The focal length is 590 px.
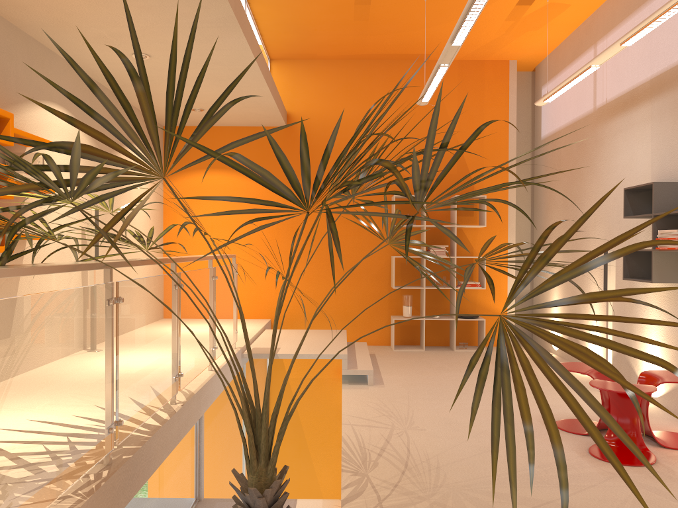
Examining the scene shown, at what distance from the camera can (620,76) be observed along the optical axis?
5663mm

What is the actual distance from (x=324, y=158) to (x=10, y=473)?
1342 millimetres

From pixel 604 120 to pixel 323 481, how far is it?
5.68 m

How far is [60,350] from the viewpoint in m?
2.09

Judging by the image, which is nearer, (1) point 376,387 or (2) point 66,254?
(2) point 66,254

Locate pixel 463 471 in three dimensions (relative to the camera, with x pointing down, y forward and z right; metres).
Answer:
(1.29, 3.47, 0.74)

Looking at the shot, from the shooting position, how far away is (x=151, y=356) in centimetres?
309

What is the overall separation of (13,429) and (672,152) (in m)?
4.92

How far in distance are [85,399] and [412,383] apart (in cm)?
387

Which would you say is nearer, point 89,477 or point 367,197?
point 89,477

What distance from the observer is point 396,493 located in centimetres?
315

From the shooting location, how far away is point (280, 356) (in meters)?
5.63

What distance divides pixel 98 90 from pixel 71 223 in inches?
44.6

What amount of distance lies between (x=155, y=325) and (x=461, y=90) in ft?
19.7

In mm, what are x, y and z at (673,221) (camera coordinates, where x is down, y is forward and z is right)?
(-255, 4565, 2597)

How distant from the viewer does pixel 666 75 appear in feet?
15.9

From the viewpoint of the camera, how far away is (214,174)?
7916 mm

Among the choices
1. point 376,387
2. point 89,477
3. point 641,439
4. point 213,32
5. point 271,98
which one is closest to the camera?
point 89,477

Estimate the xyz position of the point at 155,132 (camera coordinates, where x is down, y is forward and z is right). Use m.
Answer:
(-0.41, 1.97, -0.62)

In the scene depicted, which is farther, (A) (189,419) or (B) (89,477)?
(A) (189,419)

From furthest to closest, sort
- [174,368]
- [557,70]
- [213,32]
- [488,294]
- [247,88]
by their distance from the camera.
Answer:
[488,294], [557,70], [247,88], [213,32], [174,368]

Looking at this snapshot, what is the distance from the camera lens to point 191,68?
17.6ft

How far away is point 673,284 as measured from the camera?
4735 millimetres
